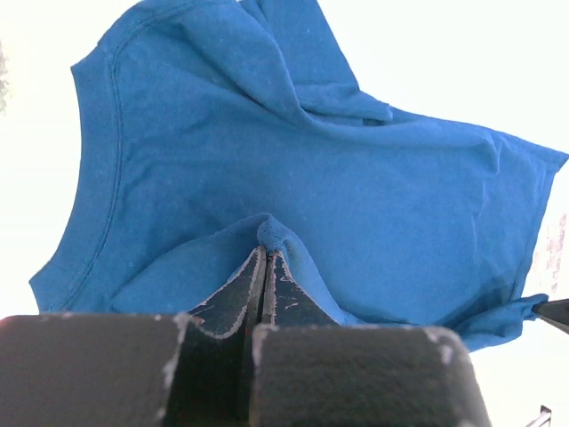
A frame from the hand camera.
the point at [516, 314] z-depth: 18.3 inches
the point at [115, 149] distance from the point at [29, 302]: 4.6 inches
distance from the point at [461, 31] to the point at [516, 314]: 14.4 inches
